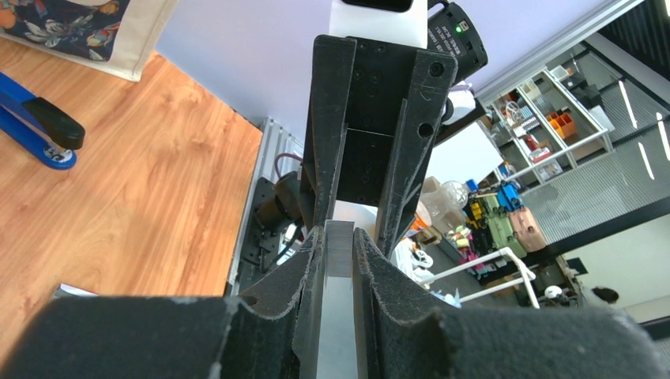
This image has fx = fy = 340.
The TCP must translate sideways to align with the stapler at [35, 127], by 34.9 cm to the left.
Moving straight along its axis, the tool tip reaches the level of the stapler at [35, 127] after 21.9 cm.
